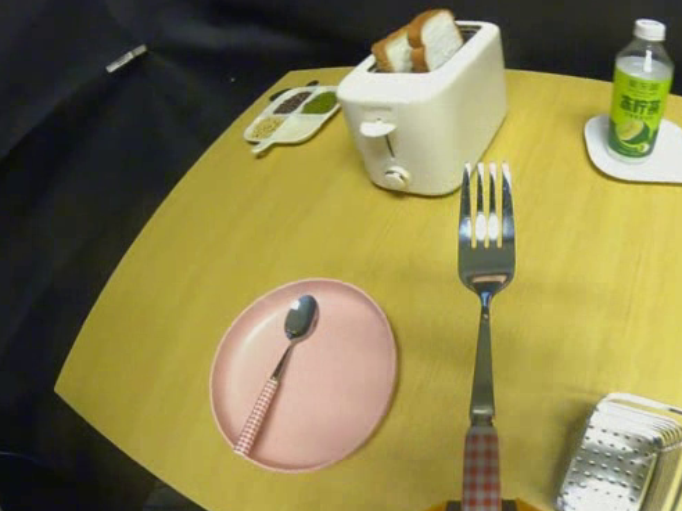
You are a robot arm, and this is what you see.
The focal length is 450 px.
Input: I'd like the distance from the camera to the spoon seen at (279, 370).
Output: I'd say 0.448 m.
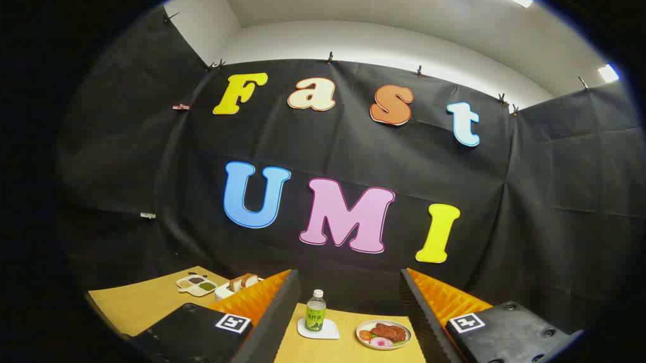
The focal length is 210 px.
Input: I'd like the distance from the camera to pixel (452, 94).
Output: I'd say 0.844 m.
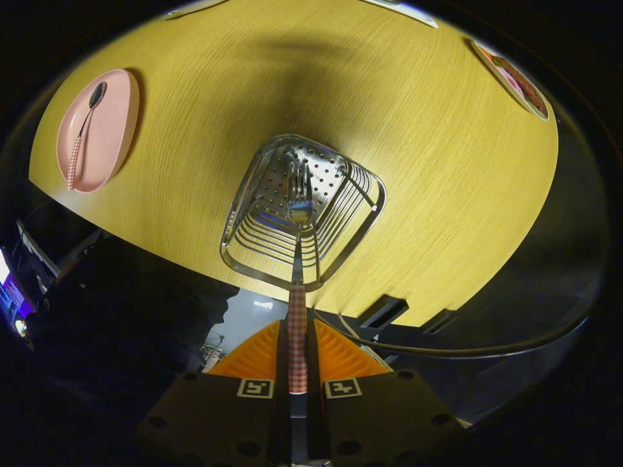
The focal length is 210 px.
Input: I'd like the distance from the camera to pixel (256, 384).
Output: I'd say 0.059 m.
